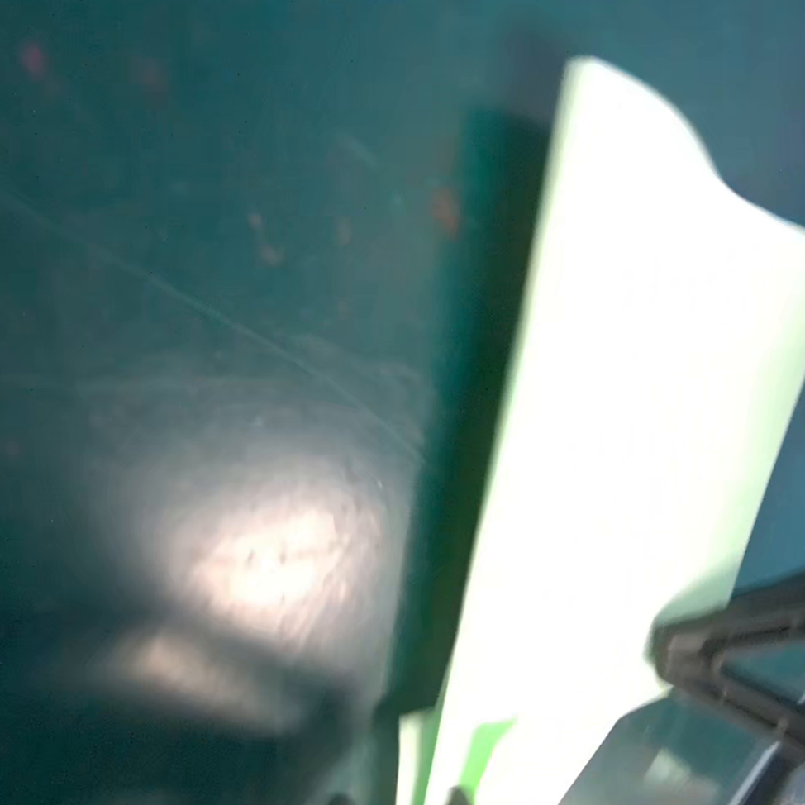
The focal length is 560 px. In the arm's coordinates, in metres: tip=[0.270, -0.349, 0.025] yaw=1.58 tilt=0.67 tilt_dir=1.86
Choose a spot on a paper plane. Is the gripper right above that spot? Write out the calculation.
Paper plane: pixel (643, 398)
Going straight down, the gripper lands at: (347, 746)
Error right in the picture ≈ 0.070 m
Error up in the picture ≈ 0.055 m
Picture right, in the arm's axes = (cos(yaw), sin(yaw)) = (cos(1.58), sin(1.58)) = (-0.009, 1.000)
Picture up, in the arm's axes = (-sin(yaw), cos(yaw)) = (-1.000, -0.009)
Move = error right × picture right + error up × picture up = 0.070 × (-0.009, 1.000) + 0.055 × (-1.000, -0.009) = (-0.056, 0.070) m
Goal = tip + move = (0.270, -0.349) + (-0.056, 0.070) = (0.214, -0.279) m
Length of the move = √((-0.056)² + 0.070²) = 0.090 m
Lined up (within 0.02 m)? 0.090 ≥ 0.02, so no
